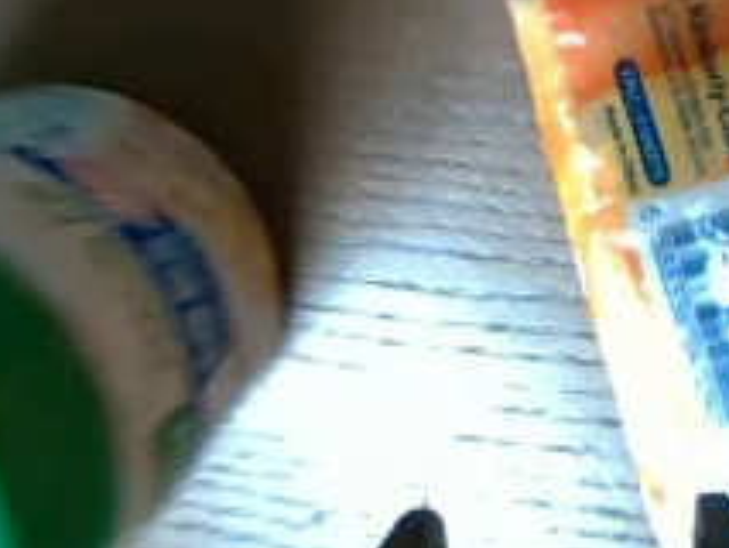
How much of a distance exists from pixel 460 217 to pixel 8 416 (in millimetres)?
82

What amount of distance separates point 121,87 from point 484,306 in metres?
0.07

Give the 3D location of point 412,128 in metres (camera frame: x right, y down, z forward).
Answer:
(0.008, -0.023, 0.175)

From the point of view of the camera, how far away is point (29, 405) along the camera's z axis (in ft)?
0.39

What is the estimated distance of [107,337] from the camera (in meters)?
0.13

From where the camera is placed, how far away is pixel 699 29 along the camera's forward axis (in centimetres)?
11.0

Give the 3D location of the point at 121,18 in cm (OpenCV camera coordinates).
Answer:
(-3.8, -4.1, 18.2)

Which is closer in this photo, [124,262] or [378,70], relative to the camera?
[124,262]

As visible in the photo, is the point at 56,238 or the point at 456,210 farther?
the point at 456,210

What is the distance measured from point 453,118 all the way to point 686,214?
6.2 cm

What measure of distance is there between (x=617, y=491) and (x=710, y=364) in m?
0.07

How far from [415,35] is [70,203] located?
5.8 centimetres

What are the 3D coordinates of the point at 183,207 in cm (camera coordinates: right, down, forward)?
(-2.4, -1.0, 16.1)

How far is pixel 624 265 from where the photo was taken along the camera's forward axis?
4.78 inches

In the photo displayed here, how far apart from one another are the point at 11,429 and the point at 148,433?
0.079 feet

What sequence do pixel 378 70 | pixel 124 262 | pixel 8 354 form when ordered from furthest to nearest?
pixel 378 70 → pixel 124 262 → pixel 8 354

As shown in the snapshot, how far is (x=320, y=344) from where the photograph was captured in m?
0.19

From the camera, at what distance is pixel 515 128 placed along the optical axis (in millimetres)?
171

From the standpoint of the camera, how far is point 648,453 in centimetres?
12.9

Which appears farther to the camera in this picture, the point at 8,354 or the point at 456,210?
the point at 456,210

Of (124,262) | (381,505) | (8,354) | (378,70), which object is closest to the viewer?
(8,354)

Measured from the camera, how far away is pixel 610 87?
0.377 feet

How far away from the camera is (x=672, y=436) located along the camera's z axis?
126 millimetres
